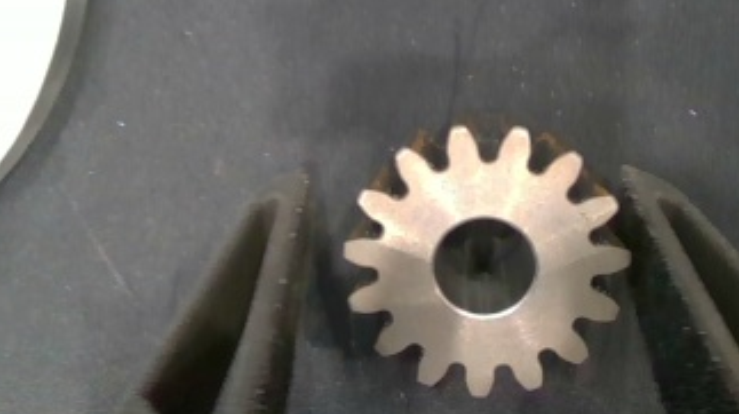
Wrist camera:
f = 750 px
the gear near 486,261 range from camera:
13 cm
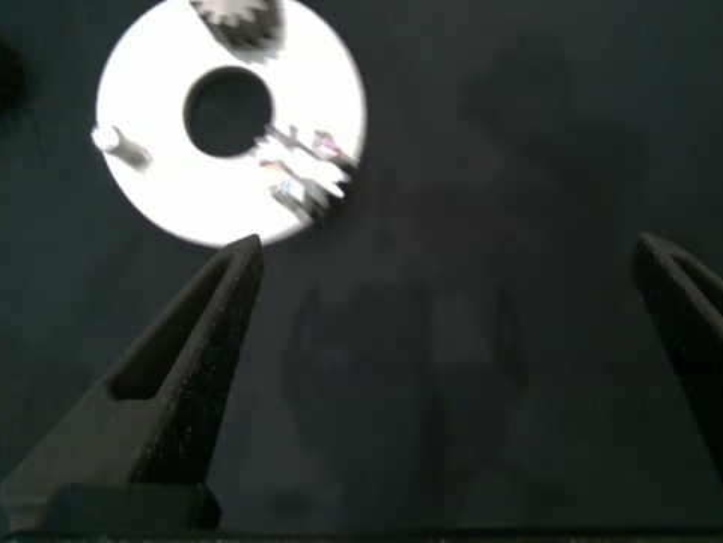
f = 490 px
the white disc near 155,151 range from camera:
27 cm
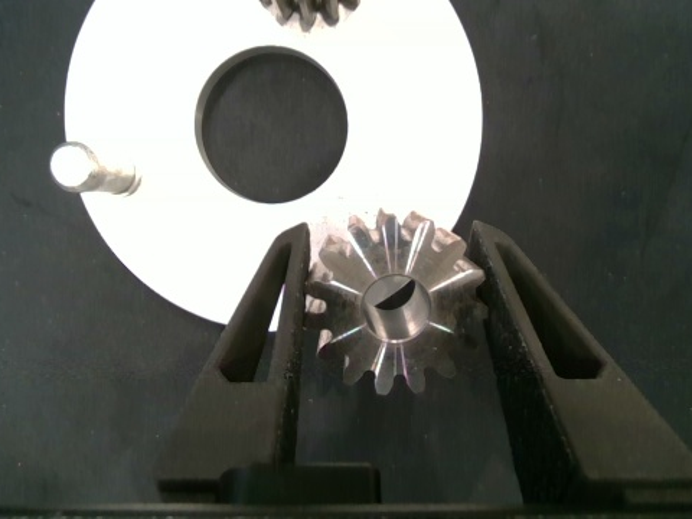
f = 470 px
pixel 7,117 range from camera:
16 cm
